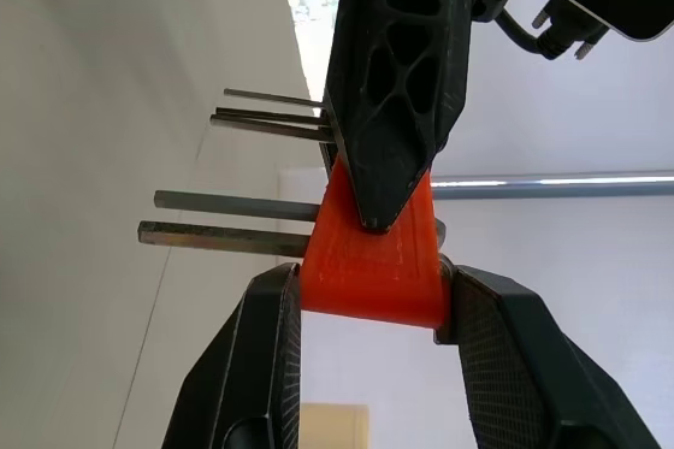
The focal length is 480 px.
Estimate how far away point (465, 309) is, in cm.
8.9
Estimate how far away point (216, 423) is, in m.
0.060
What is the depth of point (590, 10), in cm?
13.5
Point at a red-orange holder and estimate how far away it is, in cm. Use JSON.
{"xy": [376, 275], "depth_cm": 9.6}
